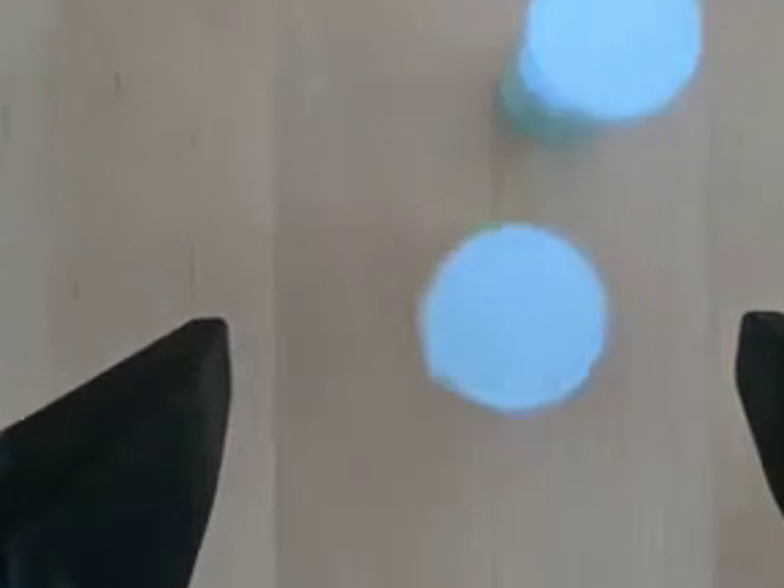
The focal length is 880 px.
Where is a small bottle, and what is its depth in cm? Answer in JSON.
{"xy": [606, 63], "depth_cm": 12.8}
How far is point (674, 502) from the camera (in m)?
0.187
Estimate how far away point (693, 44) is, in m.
0.128
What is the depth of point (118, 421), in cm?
7.6
